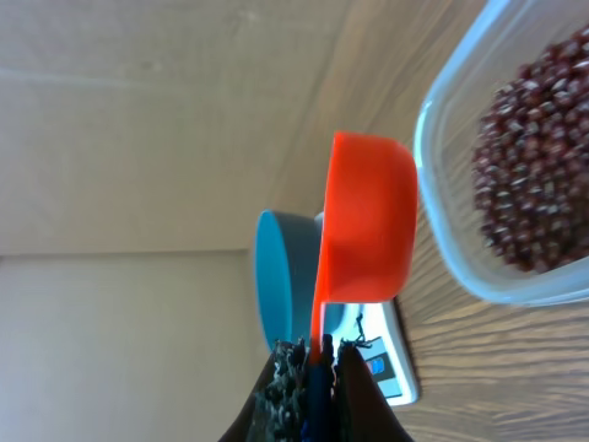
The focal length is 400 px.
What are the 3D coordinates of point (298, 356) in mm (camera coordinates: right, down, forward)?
(1, 27, 81)

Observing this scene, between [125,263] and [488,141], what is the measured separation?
1.089 metres

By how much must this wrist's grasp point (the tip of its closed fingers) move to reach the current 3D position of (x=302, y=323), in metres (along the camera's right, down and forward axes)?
(0.000, 0.062, 0.282)

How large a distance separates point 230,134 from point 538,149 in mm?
561

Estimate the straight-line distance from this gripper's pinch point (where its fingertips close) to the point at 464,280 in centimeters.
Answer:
11.1

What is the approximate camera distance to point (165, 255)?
1.164m

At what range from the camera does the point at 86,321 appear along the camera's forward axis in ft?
3.474

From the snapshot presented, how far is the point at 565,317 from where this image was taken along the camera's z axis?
0.678 feet

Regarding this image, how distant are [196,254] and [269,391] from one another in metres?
1.162

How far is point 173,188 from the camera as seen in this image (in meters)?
0.826

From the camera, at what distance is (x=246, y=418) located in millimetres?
62

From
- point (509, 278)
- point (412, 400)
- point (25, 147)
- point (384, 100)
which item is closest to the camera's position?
point (509, 278)

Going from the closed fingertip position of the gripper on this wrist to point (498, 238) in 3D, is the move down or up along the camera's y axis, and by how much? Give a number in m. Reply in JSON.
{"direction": "up", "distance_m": 0.026}

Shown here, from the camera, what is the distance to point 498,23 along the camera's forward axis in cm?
16.0

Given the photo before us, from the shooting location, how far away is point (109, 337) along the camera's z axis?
106.1 cm

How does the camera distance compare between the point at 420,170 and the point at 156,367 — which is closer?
the point at 420,170

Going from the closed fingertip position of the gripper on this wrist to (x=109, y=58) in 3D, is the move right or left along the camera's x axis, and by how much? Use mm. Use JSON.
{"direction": "left", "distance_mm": 237}

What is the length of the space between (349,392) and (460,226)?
15.0 cm

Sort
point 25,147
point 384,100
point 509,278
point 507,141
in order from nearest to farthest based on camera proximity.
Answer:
1. point 509,278
2. point 507,141
3. point 384,100
4. point 25,147

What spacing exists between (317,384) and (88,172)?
2.543ft

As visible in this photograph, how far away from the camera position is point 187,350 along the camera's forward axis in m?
1.108

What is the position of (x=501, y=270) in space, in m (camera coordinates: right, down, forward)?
(0.096, 0.023, 0.176)

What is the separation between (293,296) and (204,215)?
2.058 feet

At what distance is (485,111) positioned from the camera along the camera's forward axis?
20.0 centimetres

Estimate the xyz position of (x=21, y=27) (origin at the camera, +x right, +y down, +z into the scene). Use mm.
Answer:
(-301, -215, 468)

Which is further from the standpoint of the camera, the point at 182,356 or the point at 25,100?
the point at 182,356

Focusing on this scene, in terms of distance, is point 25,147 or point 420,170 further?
point 25,147
